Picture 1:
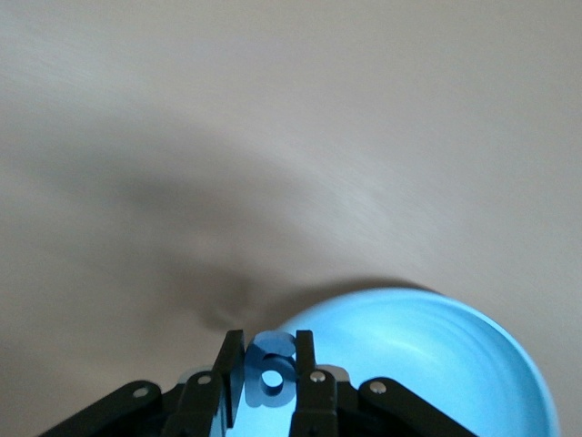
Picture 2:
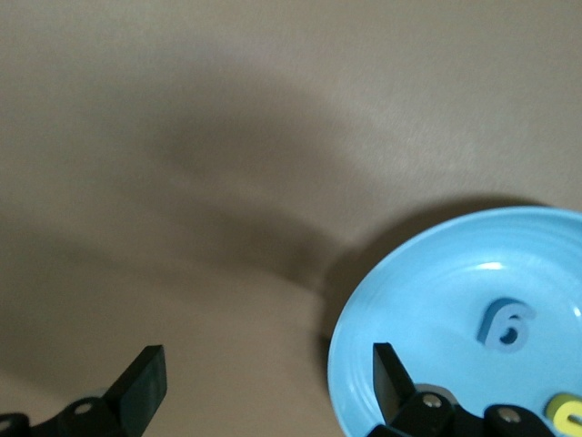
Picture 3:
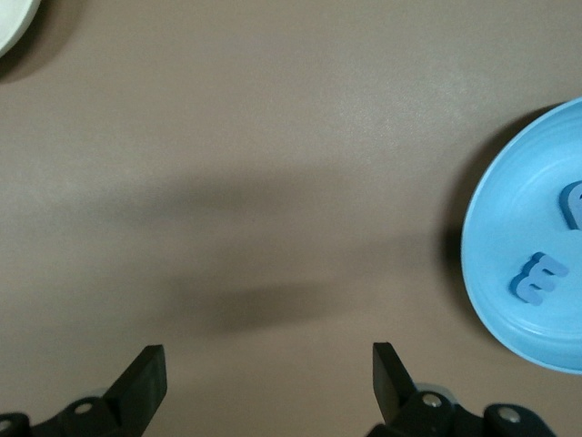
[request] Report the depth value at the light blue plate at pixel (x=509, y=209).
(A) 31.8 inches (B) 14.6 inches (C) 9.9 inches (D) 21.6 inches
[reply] (C)
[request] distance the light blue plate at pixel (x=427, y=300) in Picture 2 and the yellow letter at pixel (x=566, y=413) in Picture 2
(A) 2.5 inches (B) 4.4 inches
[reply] (B)
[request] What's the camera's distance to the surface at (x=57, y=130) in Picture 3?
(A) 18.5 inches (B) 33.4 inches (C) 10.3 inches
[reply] (C)
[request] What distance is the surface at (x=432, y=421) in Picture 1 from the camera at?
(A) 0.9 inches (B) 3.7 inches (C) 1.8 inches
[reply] (B)
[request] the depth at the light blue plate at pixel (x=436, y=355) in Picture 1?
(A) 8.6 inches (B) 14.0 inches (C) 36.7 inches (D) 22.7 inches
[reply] (A)
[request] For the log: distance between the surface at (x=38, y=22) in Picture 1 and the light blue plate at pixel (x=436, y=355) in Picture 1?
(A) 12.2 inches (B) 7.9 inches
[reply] (A)
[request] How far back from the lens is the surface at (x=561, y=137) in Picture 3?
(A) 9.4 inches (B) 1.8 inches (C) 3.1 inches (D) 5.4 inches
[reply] (A)
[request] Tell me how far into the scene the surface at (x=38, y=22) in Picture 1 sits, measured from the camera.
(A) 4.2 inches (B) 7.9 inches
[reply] (B)
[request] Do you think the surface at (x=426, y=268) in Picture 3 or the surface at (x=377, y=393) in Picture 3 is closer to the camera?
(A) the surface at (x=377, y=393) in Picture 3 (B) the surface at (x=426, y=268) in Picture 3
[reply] (A)
